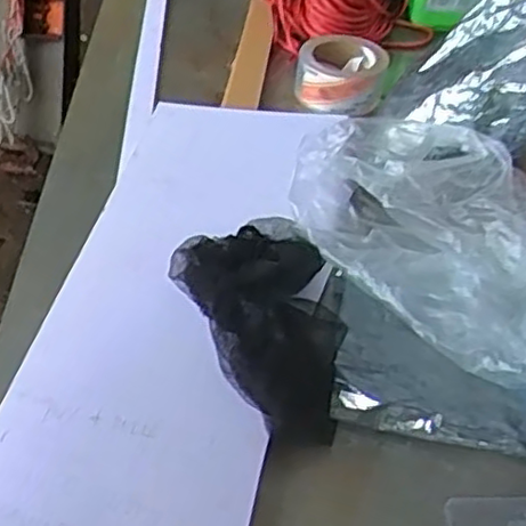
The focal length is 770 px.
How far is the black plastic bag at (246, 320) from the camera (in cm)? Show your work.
Edges: (214, 236), (330, 443)
Actual size ≈ 19.3 cm
Size in the image = √((330 - 214)² + (443 - 236)²) = 237 px
Distance from the camera = focal length × actual size / size in the image = 770 × 19.3 / 237 = 62.7 cm
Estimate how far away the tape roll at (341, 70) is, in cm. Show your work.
Edges: (294, 75), (386, 75)
Actual size ≈ 10.9 cm
Size in the image = 386 - 294 = 92 px
Distance from the camera = focal length × actual size / size in the image = 770 × 10.9 / 92 = 91.2 cm
